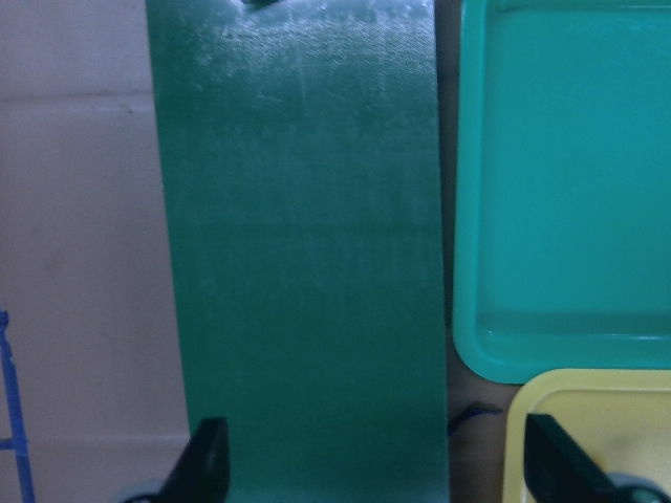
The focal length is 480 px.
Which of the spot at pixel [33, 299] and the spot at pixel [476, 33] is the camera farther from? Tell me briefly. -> The spot at pixel [33, 299], I'd say.
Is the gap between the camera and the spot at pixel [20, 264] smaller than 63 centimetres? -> Yep.
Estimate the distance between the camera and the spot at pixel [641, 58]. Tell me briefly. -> The spot at pixel [641, 58] sits about 30.9 centimetres away.
